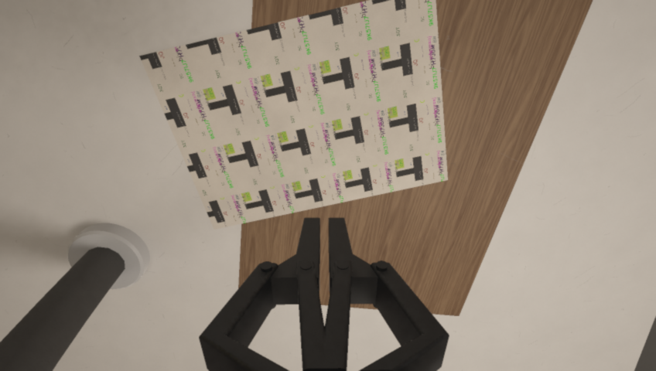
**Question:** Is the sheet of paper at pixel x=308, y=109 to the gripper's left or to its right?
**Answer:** left

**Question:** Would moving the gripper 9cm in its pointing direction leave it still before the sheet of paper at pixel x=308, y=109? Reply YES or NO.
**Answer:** YES.

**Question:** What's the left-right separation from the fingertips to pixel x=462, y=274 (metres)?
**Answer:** 0.194 right

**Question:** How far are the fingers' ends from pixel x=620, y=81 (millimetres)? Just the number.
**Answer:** 404

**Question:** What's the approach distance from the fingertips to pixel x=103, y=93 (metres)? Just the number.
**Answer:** 0.219

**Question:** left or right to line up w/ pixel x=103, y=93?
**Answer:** left

